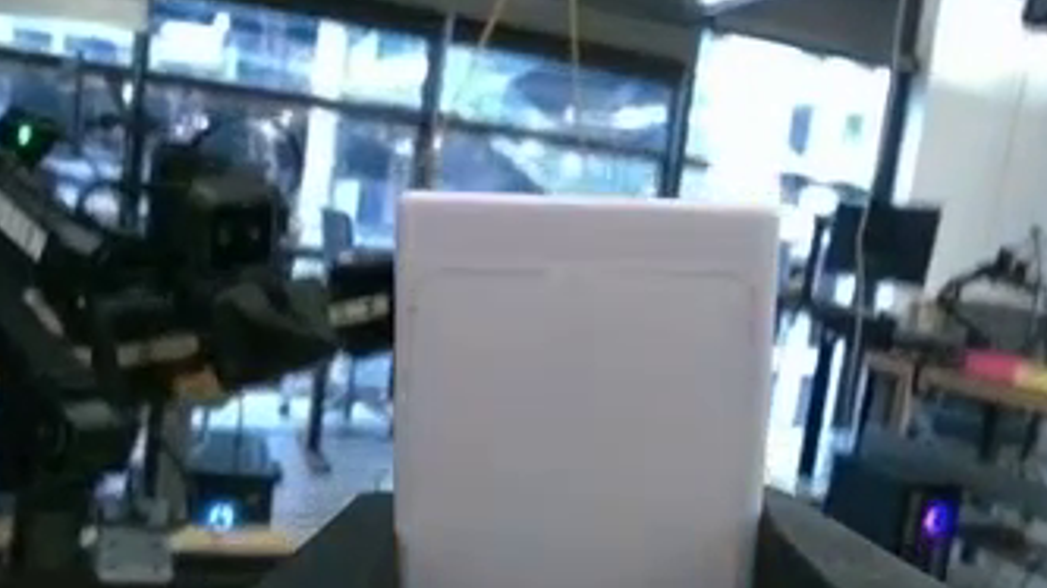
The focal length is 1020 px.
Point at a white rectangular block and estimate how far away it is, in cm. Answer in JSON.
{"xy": [580, 303], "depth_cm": 9.6}
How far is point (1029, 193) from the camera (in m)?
4.151
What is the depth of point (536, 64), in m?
4.401
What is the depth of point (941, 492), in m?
3.258
